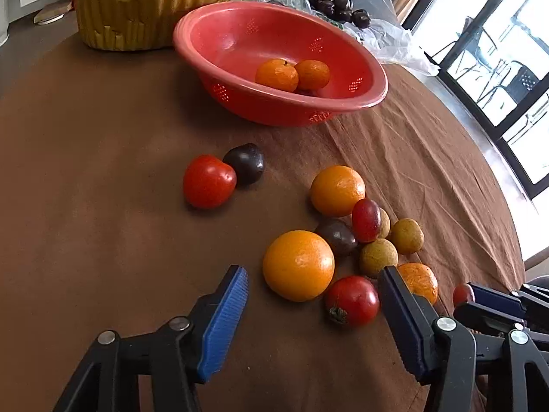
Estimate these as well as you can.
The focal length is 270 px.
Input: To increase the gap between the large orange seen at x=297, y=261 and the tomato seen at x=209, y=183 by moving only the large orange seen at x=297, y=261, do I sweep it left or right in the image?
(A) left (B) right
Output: B
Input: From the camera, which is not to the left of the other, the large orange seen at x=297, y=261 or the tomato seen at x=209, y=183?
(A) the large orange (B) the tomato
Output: A
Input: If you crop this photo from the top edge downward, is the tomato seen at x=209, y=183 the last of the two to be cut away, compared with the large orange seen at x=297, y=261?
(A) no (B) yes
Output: A
